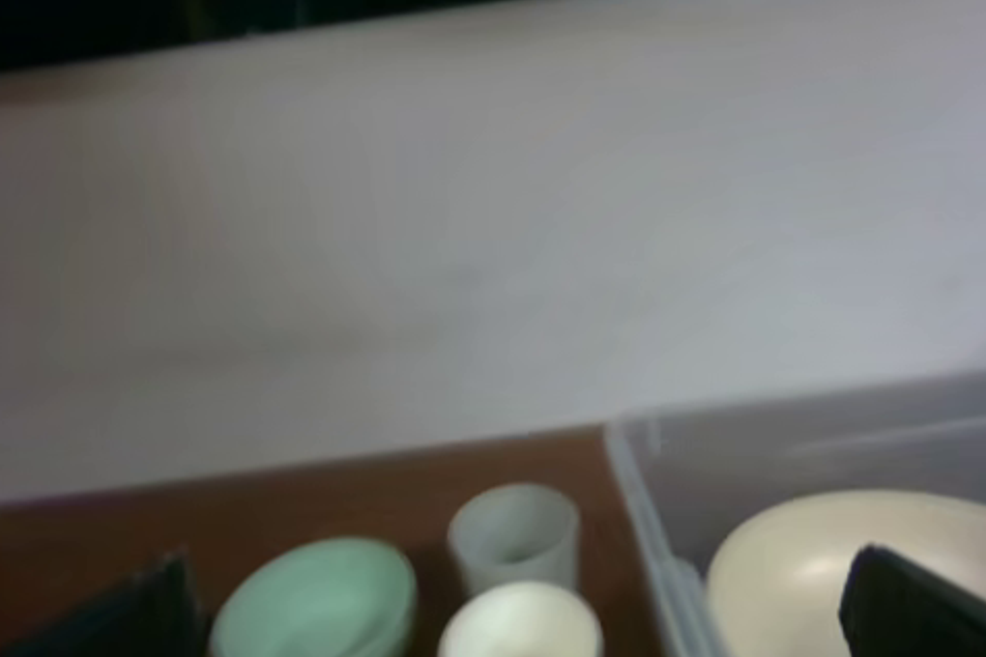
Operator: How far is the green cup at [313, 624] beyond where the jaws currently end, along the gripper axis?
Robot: 10.2 in
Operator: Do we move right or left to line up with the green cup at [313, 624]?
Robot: Left
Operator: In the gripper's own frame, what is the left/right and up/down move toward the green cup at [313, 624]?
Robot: 5.9 in left / 11.8 in down
